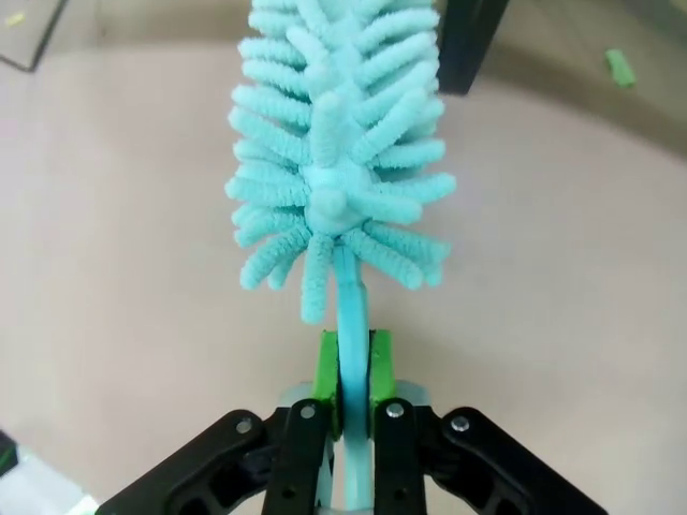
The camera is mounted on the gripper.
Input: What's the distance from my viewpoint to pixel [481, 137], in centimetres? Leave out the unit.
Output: 22.7
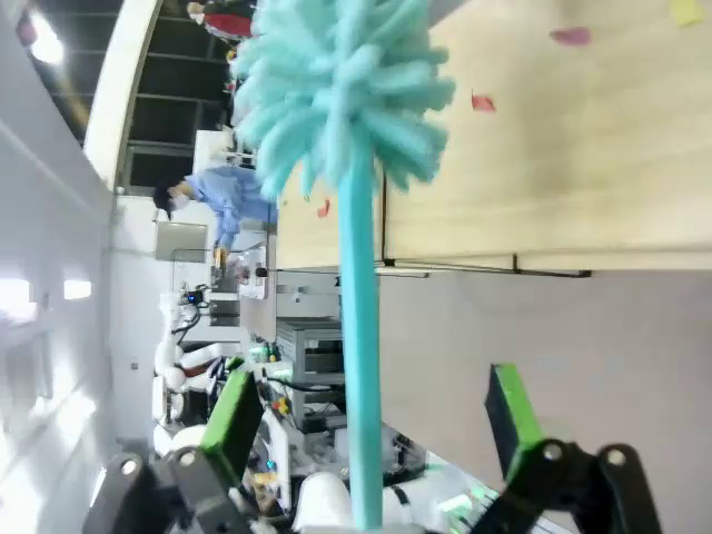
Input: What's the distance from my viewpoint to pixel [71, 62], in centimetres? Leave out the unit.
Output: 362.1
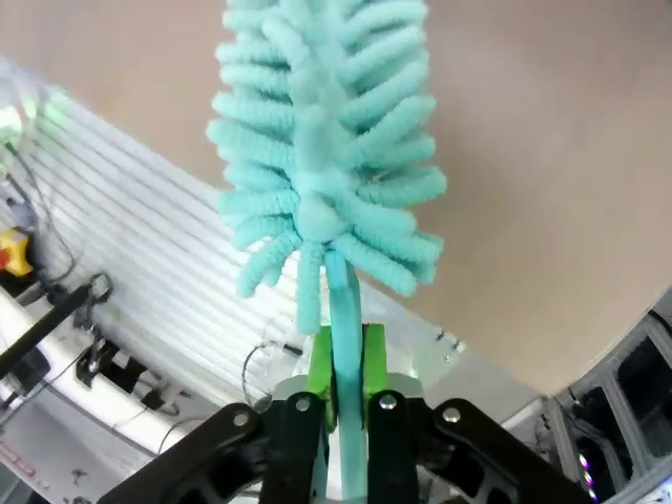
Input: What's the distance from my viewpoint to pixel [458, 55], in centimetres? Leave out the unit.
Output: 25.4
